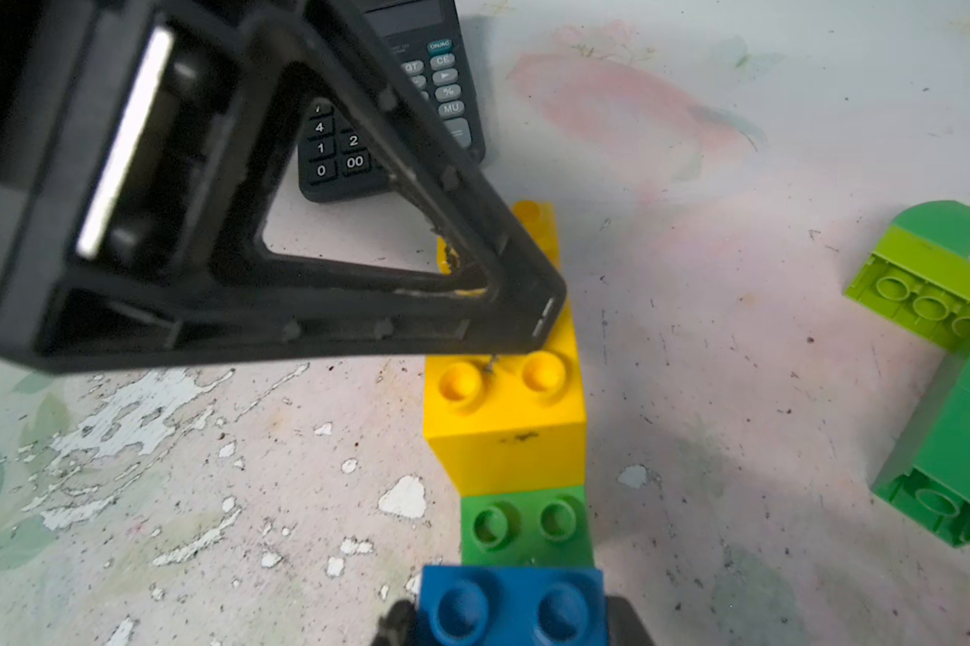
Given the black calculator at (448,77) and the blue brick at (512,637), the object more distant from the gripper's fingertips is the black calculator.
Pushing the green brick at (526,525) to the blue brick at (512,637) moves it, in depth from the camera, closer
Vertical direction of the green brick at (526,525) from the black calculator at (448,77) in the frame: down
